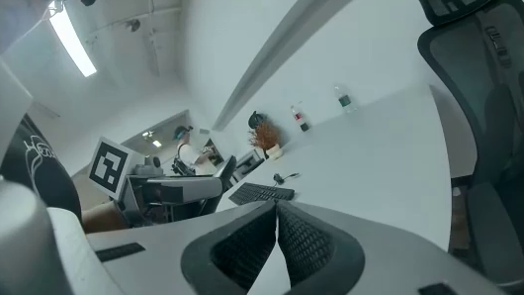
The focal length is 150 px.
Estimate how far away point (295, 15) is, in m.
0.802
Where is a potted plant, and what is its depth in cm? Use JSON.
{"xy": [264, 137], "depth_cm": 91.6}
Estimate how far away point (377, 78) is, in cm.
74.1
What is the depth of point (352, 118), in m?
0.792
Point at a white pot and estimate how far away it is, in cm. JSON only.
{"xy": [275, 152], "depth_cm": 95.8}
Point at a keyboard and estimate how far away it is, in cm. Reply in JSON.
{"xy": [249, 193], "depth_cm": 61.5}
